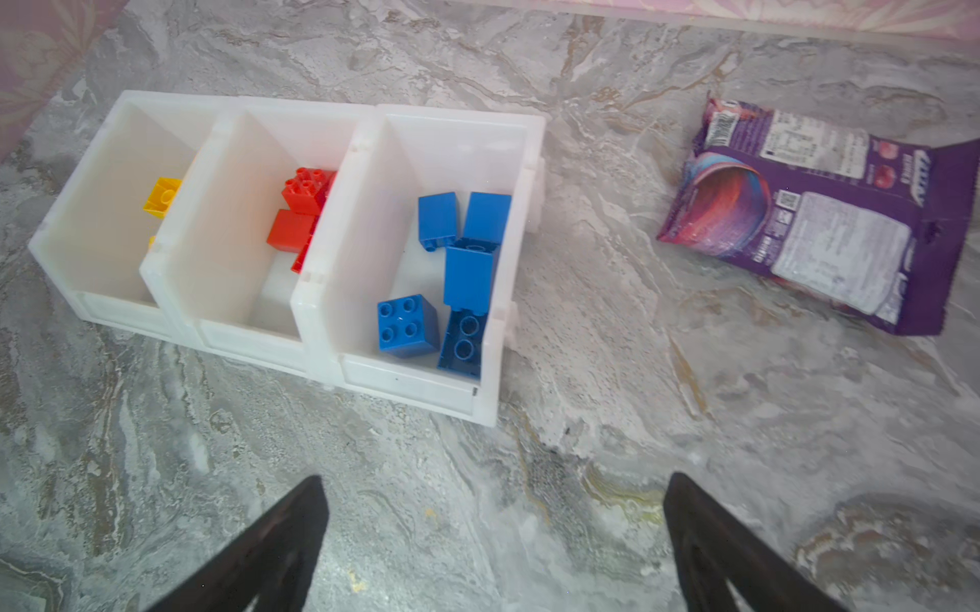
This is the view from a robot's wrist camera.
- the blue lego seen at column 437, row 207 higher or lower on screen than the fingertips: higher
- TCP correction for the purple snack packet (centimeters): right 22 and up 4
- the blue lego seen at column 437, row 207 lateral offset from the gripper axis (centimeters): left 4
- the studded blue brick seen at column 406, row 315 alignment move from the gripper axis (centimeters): left 6 and down 3
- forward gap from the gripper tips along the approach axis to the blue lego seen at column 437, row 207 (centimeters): 22
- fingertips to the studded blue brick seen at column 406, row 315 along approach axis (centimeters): 14
